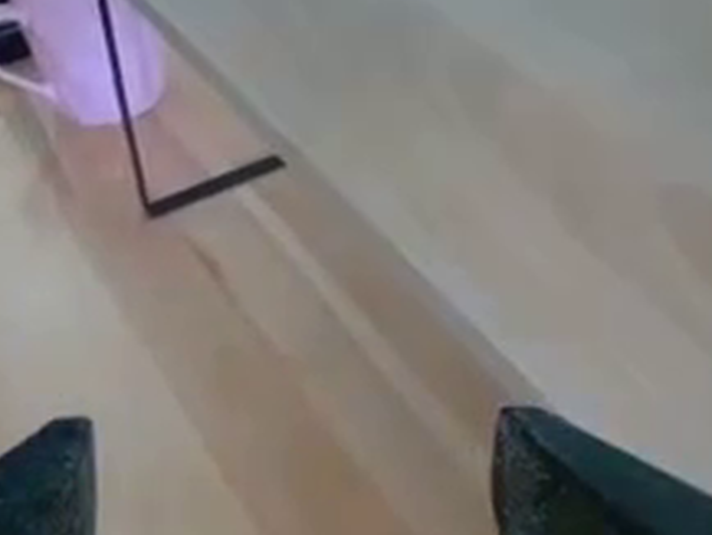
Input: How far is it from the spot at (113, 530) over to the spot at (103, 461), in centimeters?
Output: approx. 3.6 cm
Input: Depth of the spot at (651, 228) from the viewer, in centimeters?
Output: approx. 29.2 cm
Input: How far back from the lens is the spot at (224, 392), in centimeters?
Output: approx. 45.4 cm
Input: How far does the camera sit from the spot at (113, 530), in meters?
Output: approx. 0.402 m
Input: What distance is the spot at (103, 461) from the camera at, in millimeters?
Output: approx. 428 mm
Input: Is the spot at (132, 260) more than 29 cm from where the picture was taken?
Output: yep
